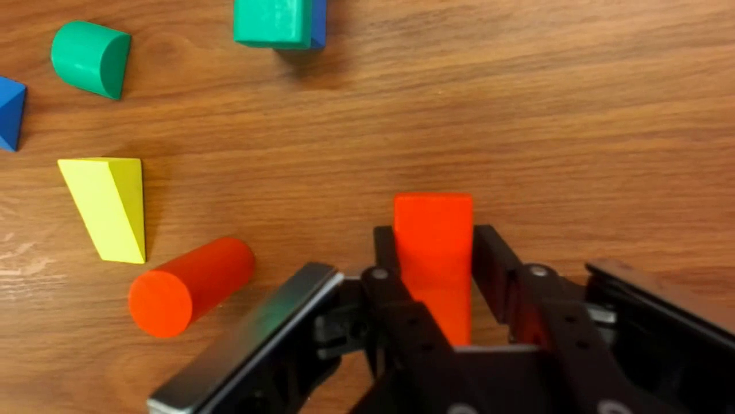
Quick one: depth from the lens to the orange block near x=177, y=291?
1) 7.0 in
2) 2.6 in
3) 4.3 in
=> 1) 7.0 in
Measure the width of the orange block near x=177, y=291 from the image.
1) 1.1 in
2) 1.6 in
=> 1) 1.1 in
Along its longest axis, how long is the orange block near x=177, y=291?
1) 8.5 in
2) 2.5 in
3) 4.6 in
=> 2) 2.5 in
